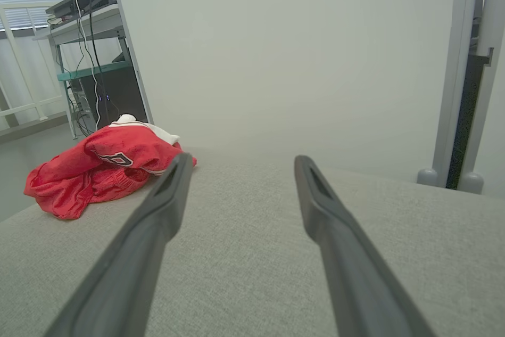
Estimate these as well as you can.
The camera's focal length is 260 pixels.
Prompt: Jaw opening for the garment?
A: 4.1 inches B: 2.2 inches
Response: A

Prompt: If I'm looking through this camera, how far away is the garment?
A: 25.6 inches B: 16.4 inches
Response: B

